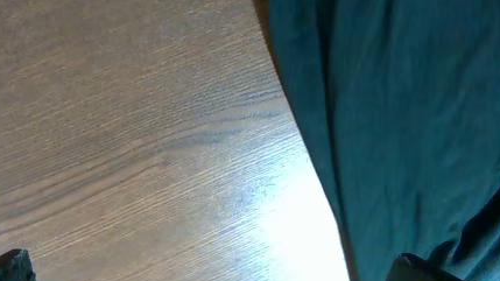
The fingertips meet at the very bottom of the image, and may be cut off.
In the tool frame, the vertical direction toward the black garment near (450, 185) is down.
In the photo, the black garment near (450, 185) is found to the right of the gripper.
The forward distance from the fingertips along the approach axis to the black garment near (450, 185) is 21.7 cm.
